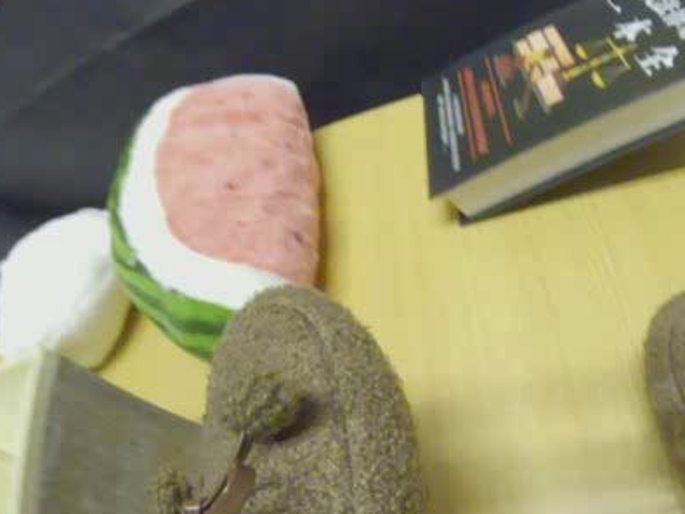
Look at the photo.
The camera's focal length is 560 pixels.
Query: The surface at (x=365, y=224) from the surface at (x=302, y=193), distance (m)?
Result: My estimate is 0.066 meters.
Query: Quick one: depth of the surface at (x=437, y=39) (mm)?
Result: The depth is 588 millimeters.
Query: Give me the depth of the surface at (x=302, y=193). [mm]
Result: It's roughly 403 millimeters from the lens.
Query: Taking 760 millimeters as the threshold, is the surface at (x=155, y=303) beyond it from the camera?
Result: no
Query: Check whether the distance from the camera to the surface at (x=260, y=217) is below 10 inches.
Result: no
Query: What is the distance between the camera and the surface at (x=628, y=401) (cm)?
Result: Approximately 24.8 centimeters.
